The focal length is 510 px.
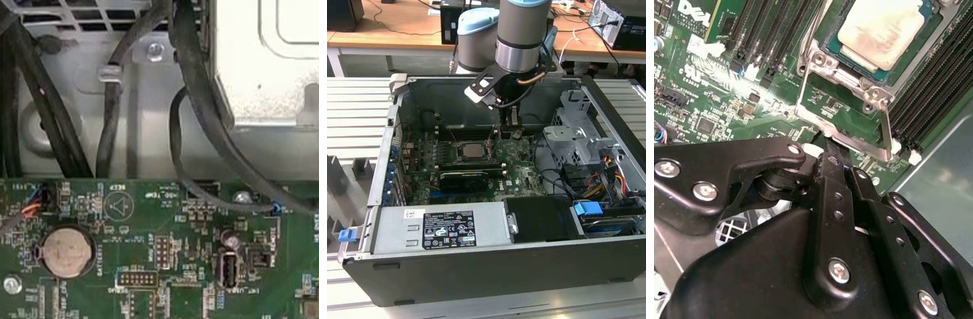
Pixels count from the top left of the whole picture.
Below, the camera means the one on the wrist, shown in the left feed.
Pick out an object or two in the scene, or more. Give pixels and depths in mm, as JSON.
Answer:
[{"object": "metal drive cage", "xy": [313, 10], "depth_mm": 128}, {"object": "coin battery", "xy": [68, 254], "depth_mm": 201}]

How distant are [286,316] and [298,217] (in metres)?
0.041

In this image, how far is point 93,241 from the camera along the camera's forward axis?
0.679 ft

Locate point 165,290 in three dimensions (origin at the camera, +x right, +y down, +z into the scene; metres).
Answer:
(0.002, 0.054, 0.204)

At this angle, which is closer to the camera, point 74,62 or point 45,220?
point 45,220

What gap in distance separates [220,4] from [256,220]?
101mm

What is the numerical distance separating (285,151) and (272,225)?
0.115ft

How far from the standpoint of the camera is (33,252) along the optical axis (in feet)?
0.662

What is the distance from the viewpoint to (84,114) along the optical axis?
22.9 centimetres

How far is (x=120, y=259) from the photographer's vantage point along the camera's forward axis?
0.206m

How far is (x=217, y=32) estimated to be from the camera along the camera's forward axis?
0.129 m

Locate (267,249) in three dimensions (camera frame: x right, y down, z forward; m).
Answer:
(0.044, 0.037, 0.202)

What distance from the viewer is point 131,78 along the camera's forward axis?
8.94 inches

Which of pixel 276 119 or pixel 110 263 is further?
pixel 110 263

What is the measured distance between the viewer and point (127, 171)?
0.223 metres

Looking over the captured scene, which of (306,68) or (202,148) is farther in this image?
(202,148)

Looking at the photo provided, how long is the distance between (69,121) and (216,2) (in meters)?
0.108

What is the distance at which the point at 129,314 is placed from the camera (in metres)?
0.204
